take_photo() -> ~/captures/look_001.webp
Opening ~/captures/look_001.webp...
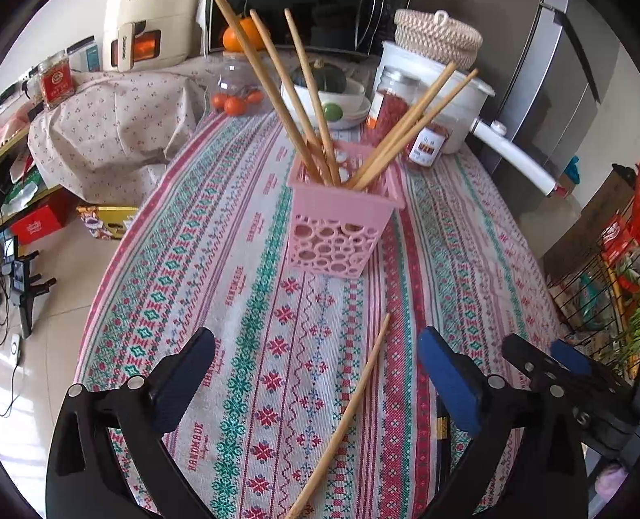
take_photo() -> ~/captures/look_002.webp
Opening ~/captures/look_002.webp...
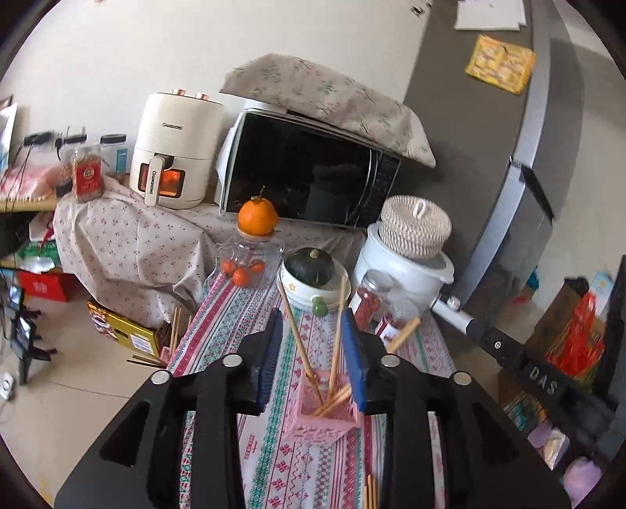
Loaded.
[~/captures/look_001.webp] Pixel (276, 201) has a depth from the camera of 0.28 metres.
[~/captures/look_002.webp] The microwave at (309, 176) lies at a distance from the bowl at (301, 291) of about 0.29 metres.
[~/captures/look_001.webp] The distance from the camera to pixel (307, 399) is 0.17 metres.
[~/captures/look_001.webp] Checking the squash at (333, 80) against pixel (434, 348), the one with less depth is pixel (434, 348).
